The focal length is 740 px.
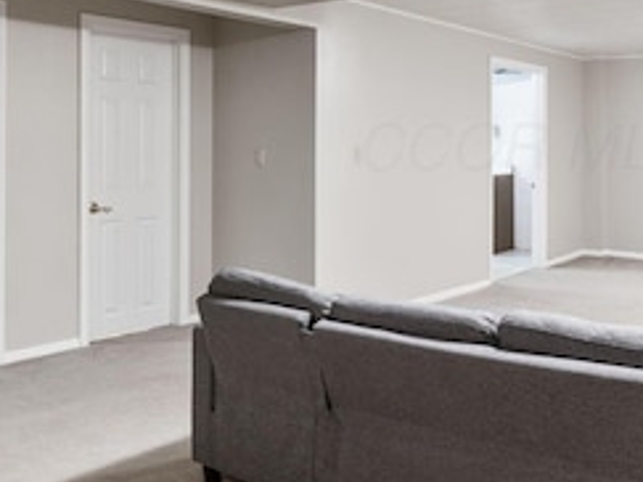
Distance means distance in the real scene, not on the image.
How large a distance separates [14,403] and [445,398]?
2712mm

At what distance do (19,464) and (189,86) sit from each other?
2917 mm

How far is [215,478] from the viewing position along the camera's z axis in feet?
10.1

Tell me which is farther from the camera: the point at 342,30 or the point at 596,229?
the point at 596,229

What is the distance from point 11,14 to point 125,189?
4.15 feet

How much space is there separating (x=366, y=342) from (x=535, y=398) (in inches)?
23.1

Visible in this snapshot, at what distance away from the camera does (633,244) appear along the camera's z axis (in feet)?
25.5

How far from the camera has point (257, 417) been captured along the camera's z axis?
9.30ft

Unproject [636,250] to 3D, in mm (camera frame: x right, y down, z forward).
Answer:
(3472, 141, 7747)

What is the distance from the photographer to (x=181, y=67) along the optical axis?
5.56 metres

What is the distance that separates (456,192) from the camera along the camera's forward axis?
621 cm

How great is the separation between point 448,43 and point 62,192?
2995 mm

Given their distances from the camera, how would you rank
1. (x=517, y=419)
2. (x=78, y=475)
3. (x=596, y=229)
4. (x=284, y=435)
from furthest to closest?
1. (x=596, y=229)
2. (x=78, y=475)
3. (x=284, y=435)
4. (x=517, y=419)

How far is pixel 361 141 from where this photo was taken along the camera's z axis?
17.6 feet

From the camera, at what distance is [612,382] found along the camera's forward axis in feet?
5.72

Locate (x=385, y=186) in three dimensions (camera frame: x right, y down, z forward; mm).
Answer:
(494, -410, 5595)

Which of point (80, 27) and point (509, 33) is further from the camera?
point (509, 33)

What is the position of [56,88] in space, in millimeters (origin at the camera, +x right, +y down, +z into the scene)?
(-1492, -940, 4931)

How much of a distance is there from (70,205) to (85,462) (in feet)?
6.80

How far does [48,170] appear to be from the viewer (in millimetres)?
4962

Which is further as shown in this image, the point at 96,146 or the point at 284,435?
the point at 96,146

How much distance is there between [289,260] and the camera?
17.3ft

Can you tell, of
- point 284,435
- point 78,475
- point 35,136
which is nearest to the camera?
point 284,435
